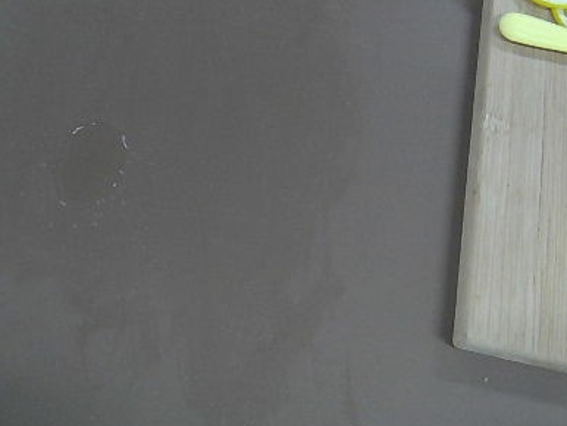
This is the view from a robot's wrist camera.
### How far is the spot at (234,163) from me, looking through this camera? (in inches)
Approx. 16.0 inches

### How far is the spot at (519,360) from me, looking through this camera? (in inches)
Approx. 14.9 inches

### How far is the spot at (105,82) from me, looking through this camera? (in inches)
Approx. 16.2 inches

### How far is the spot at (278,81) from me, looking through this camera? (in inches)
Approx. 17.1 inches

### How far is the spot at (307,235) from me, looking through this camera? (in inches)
Approx. 15.5 inches

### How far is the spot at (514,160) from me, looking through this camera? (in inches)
Approx. 16.5 inches

